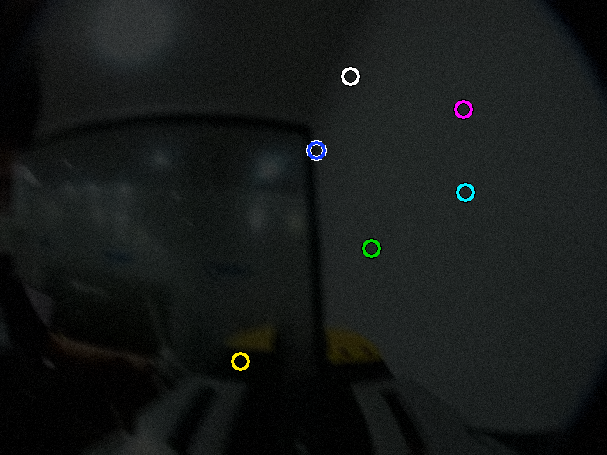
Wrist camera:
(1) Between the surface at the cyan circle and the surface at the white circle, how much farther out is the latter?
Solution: 49.2 cm.
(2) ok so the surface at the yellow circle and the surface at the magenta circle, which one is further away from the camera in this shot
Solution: The surface at the magenta circle.
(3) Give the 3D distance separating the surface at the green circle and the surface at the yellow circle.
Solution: 66.0 cm.
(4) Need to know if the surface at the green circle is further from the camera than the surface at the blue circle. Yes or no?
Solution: No.
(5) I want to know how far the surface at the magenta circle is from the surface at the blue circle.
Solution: 103.3 cm.
